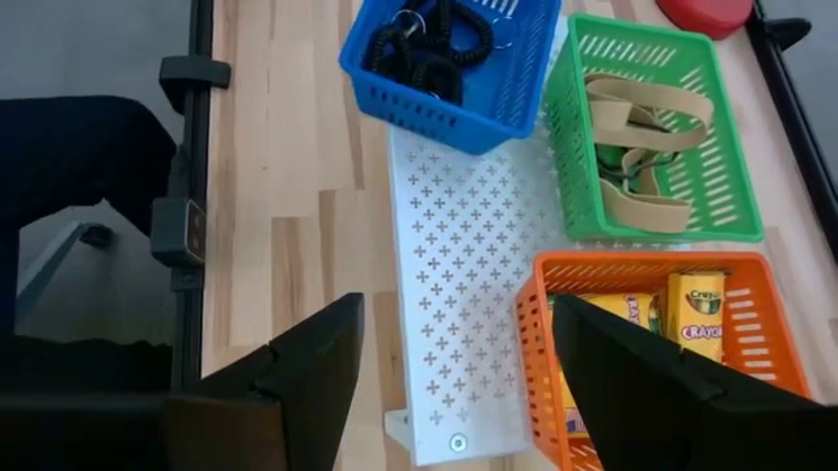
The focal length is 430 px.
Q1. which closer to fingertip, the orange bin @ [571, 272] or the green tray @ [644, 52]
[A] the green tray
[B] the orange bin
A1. [B]

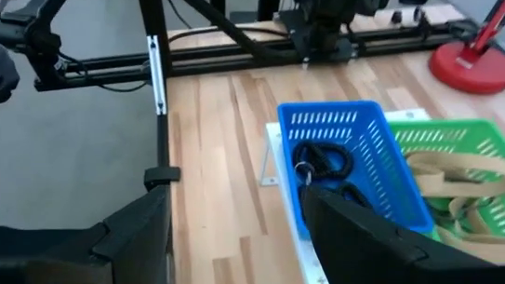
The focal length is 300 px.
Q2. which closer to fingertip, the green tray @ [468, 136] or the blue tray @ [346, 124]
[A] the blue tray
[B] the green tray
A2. [A]

